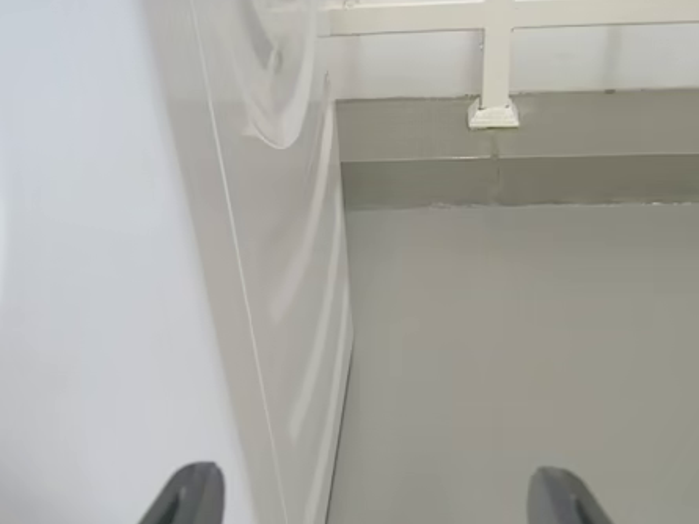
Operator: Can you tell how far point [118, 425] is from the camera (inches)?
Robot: about 14.2 inches
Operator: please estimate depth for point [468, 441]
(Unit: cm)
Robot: about 66.8 centimeters
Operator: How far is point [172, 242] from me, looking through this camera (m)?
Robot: about 0.308 meters
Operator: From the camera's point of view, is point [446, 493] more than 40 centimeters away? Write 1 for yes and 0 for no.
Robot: 1
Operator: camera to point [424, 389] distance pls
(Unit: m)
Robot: about 0.730 meters
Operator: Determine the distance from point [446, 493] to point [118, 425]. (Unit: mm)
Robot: about 344 millimeters
